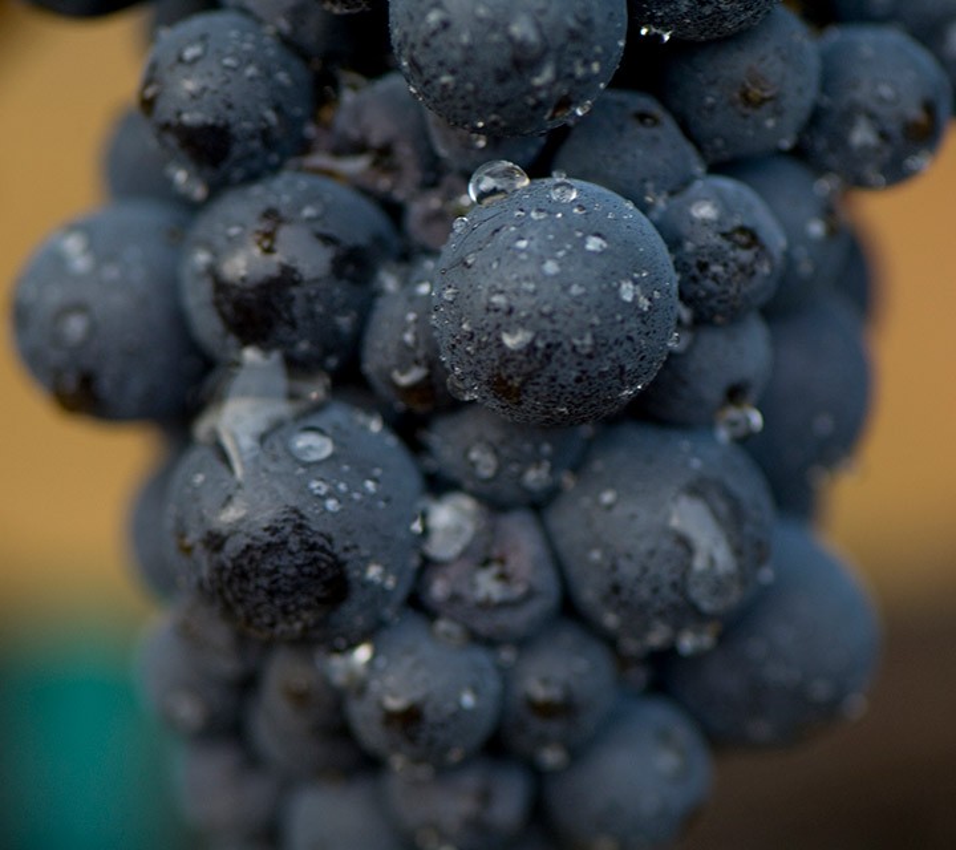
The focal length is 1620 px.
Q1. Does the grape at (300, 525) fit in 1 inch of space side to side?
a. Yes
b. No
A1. a

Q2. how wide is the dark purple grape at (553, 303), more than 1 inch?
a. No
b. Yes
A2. a

